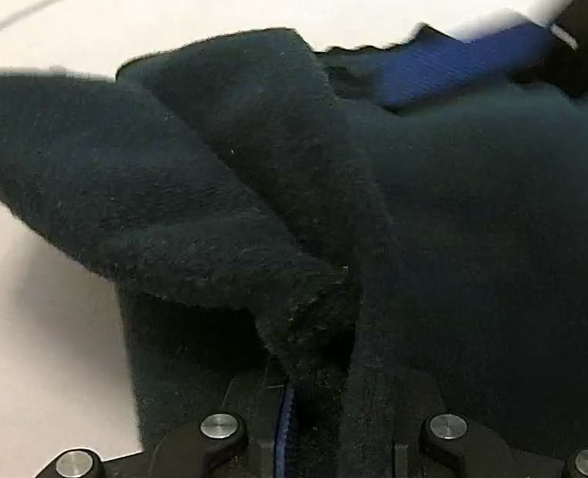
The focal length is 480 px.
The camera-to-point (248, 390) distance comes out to 11 centimeters.
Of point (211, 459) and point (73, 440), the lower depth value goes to point (211, 459).
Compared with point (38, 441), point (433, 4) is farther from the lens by 22 centimeters.
